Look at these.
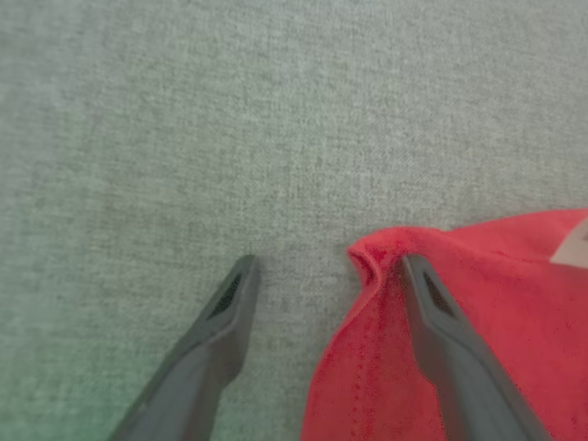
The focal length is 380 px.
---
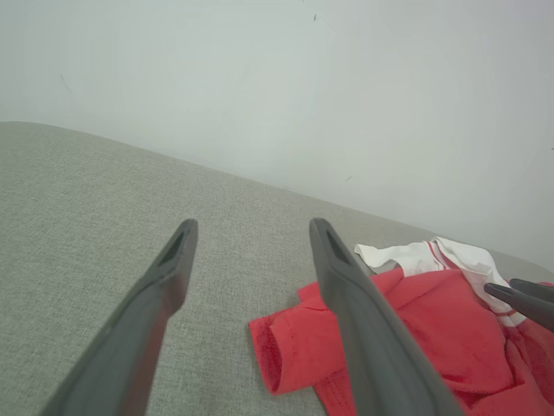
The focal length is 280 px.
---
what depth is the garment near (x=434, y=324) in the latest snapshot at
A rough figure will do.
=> Estimated at 23 cm.
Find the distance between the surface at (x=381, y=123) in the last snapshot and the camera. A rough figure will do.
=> I'd estimate 55 cm.
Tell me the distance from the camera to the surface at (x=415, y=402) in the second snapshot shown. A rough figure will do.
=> Its depth is about 5 cm.
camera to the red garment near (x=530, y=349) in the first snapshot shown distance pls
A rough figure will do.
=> 10 cm from the camera.
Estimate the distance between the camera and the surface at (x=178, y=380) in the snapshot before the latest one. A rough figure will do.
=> I'd estimate 7 cm.
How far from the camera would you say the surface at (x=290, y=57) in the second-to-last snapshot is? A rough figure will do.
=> It's about 11 cm away.
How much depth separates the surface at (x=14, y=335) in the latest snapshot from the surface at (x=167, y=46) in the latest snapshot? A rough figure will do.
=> It's 32 cm deeper.
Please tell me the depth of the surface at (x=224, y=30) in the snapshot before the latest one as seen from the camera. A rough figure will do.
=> The surface at (x=224, y=30) in the snapshot before the latest one sits about 11 cm away.
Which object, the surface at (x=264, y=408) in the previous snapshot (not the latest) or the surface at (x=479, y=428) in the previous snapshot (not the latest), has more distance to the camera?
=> I'd go with the surface at (x=264, y=408) in the previous snapshot (not the latest).
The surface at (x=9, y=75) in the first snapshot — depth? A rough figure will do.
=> Maybe 9 cm.
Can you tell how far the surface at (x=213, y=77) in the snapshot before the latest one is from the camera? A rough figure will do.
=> The depth is 11 cm.
